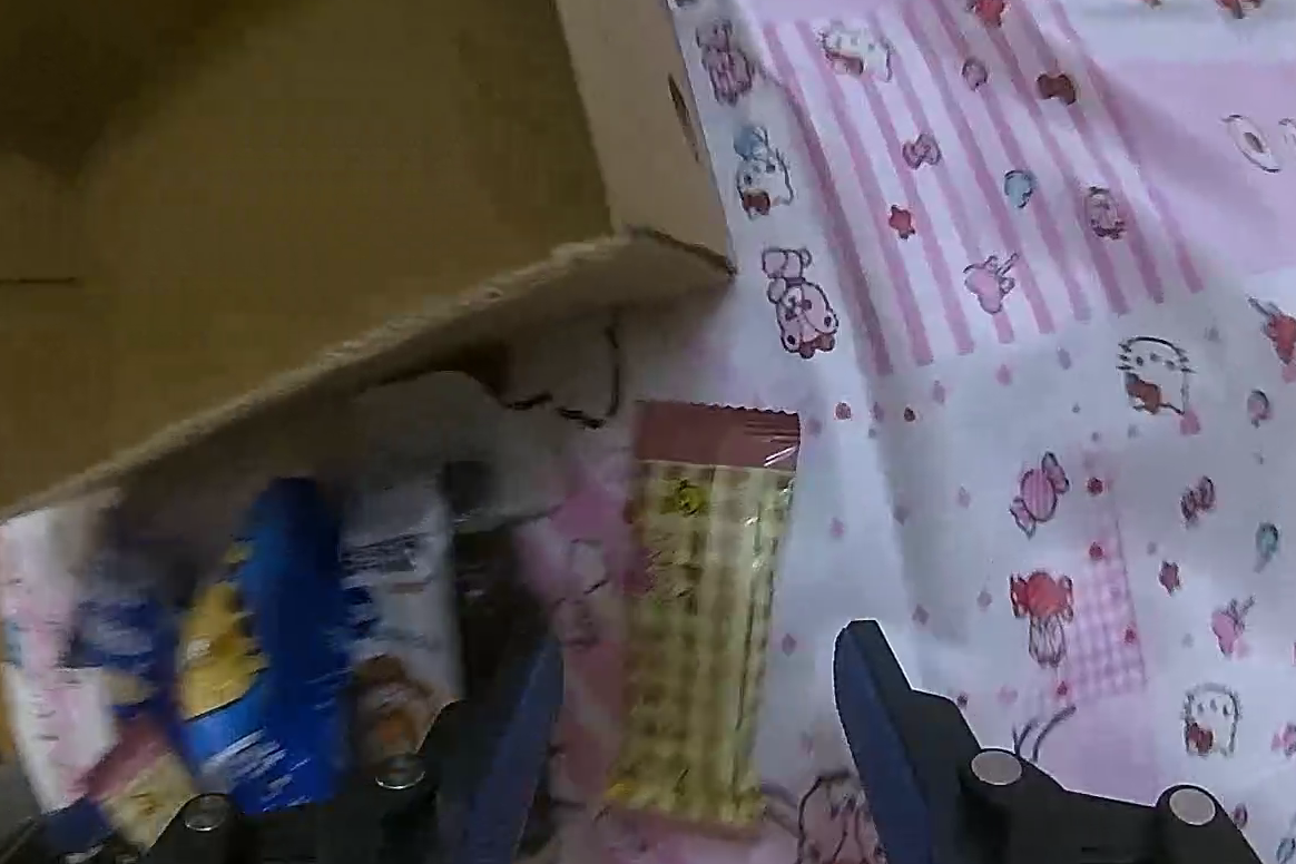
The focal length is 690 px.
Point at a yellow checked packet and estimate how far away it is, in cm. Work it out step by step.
Location: (710, 617)
Edge pixels: (629, 607), (769, 620)
Span in pixels = √((769 - 629)² + (620 - 607)²) = 141 px
True span ≈ 3.0 cm
Depth = focal length · true span / span in pixels = 690 · 3.0 / 141 = 14.7 cm
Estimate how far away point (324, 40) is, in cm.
16.7
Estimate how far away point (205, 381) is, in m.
0.19
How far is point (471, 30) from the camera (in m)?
0.16
